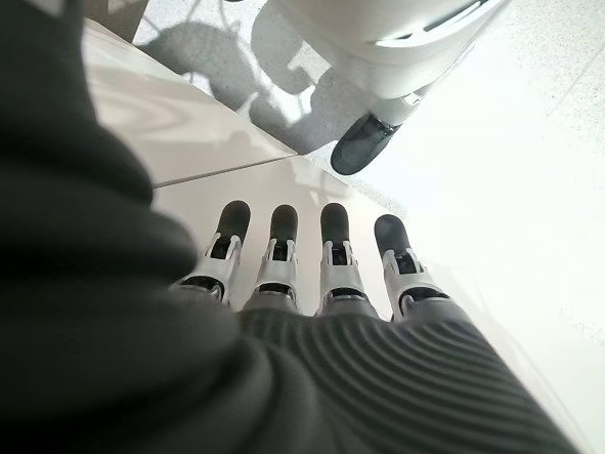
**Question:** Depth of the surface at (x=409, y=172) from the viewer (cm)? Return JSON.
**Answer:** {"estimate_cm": 54.9}

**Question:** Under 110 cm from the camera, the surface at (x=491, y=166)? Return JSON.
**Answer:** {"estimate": true}

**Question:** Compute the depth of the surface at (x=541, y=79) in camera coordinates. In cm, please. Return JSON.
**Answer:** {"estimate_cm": 48.8}

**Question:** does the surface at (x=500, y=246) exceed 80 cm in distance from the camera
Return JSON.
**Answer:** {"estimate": false}

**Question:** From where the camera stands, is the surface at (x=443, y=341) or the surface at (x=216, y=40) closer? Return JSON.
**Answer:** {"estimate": "surface at (x=443, y=341)"}

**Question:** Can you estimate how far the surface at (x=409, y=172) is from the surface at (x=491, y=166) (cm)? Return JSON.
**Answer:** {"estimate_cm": 12.8}

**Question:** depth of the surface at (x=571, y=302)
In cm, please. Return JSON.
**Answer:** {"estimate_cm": 55.1}

